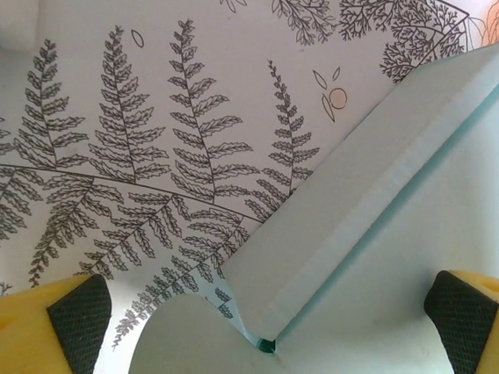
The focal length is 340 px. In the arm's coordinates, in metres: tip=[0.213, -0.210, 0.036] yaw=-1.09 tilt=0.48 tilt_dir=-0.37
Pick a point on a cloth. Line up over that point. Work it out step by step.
Cloth: pixel (112, 84)
Going straight down, the gripper lands at: (270, 288)
Offset right in the image: about -0.038 m
Offset up in the image: about 0.056 m
Image right, in the arm's axes = (cos(yaw), sin(yaw)) = (cos(-1.09), sin(-1.09)) = (0.462, -0.887)
Image up, in the arm's axes = (-sin(yaw), cos(yaw)) = (0.887, 0.462)
Move = offset right * image right + offset up * image up = -0.038 * (0.462, -0.887) + 0.056 * (0.887, 0.462) = (0.032, 0.060) m
New position = tip + move = (0.213, -0.210) + (0.032, 0.060) = (0.245, -0.150) m
Distance to move = sqrt(0.032^2 + 0.060^2) = 0.068 m
Already lined up (within 0.02 m)? 0.068 >= 0.02, so no
